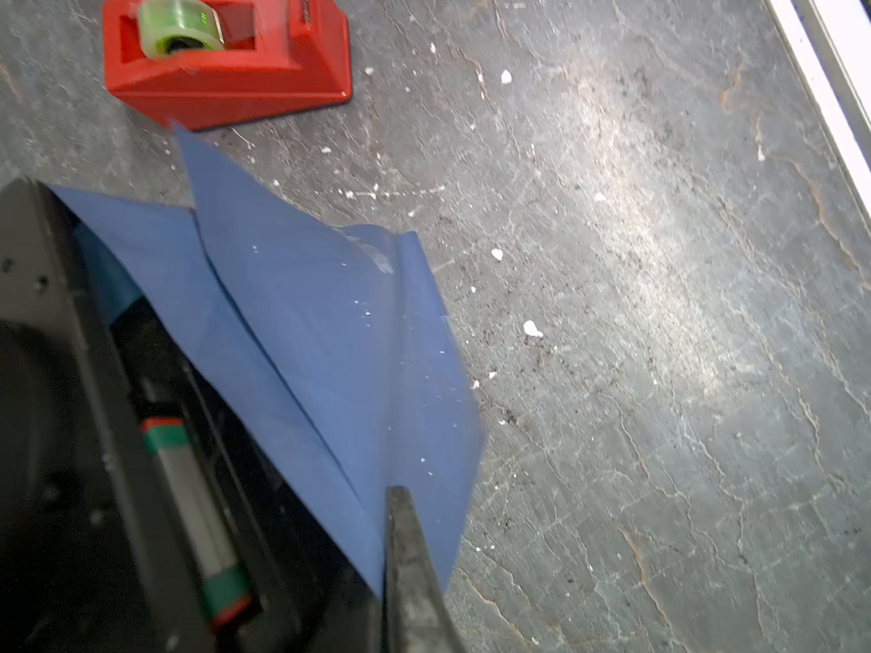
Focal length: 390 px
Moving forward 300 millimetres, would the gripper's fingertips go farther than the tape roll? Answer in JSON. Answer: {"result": true}
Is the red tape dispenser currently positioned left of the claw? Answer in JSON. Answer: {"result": true}
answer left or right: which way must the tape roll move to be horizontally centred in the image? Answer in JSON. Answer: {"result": "right"}
